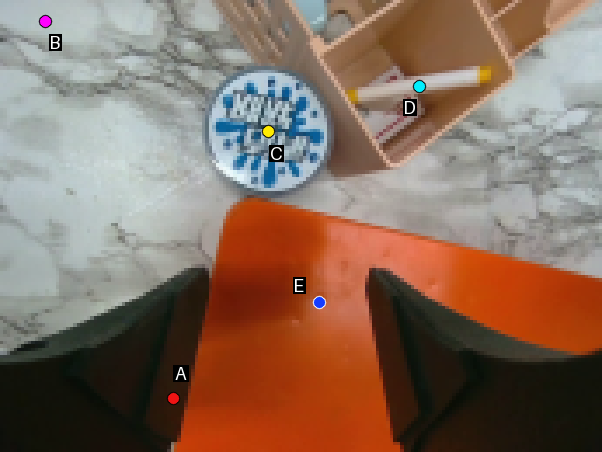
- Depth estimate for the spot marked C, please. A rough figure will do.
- About 18 cm.
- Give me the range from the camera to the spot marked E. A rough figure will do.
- About 19 cm.
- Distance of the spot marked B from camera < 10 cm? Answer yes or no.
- No.
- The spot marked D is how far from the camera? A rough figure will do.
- About 21 cm.
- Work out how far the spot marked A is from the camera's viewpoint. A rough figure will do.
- About 11 cm.
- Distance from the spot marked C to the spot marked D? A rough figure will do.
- About 9 cm.
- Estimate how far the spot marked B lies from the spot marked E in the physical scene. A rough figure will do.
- About 23 cm.
